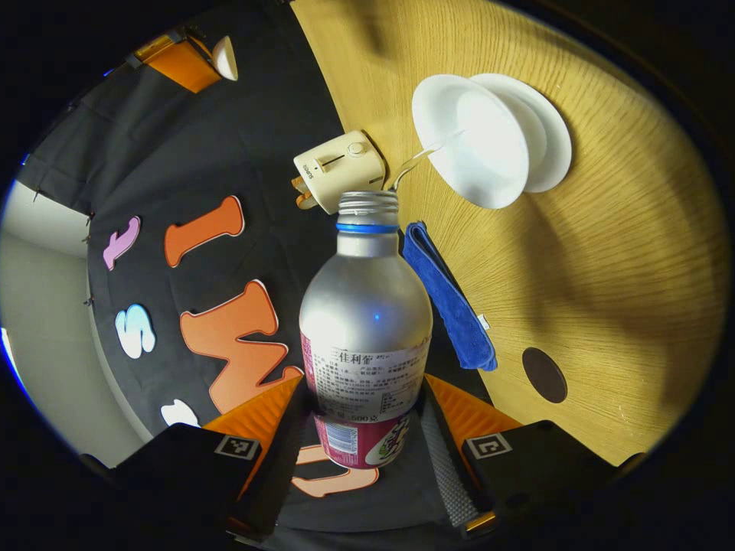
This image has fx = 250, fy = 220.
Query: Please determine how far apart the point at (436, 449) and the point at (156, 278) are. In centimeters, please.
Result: 69.4
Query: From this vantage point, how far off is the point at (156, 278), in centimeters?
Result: 45.8
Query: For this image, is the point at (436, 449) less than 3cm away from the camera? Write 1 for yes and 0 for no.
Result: 0
